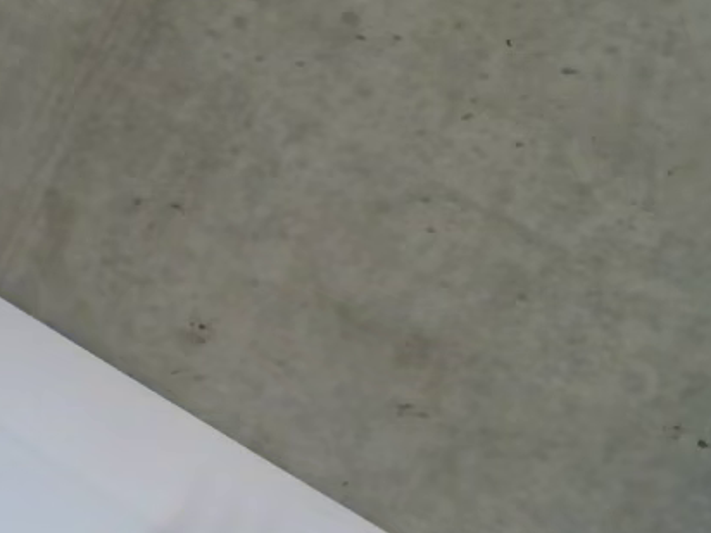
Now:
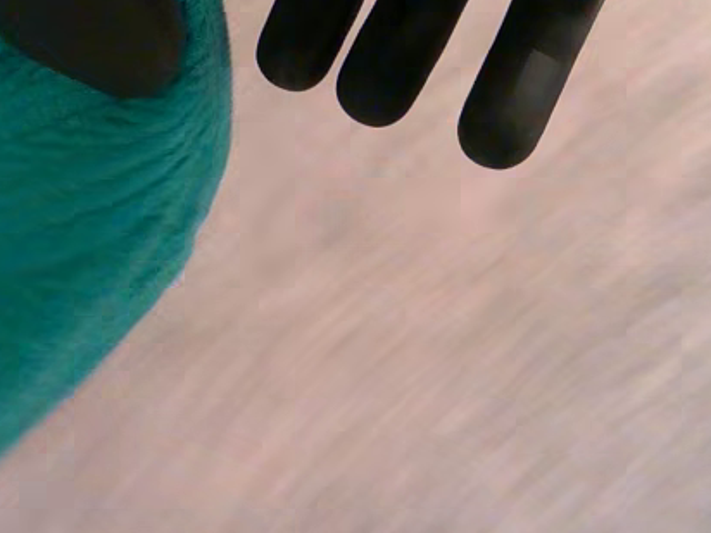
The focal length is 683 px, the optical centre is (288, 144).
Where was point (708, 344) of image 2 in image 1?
out of view
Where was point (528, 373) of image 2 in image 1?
out of view
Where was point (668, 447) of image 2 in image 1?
out of view
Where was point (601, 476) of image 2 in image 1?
out of view
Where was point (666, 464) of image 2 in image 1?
out of view
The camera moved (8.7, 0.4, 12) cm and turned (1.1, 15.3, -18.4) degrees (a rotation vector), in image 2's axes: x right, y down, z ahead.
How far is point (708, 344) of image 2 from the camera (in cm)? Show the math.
In image 1: out of view, so can't triangulate
Depth ~ 57.1 cm
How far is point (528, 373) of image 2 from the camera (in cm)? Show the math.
In image 1: out of view, so can't triangulate
Depth ~ 54.9 cm
